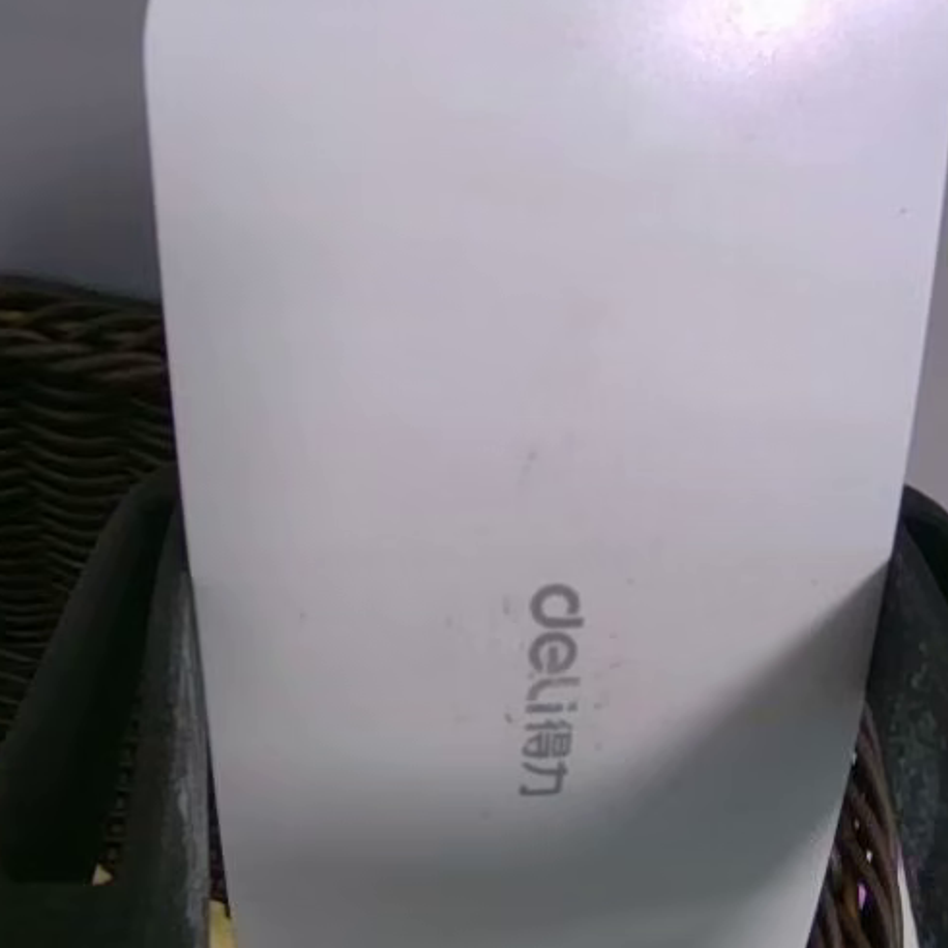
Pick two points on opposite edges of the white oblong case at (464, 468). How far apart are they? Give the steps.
Physical size ~ 7.0 cm
Edge pixels: (178, 468), (906, 468)
Apparent size = 906 - 178 = 728 px
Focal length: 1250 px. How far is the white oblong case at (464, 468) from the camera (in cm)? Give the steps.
Depth = focal length * physical size / apparent size = 1250 * 7.0 / 728 = 12.0 cm
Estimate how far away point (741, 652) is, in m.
0.129
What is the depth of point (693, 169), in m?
0.108
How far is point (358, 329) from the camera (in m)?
0.112
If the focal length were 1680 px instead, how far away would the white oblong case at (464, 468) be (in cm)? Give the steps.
Depth = focal length * physical size / apparent size = 1680 * 7.0 / 728 = 16.2 cm
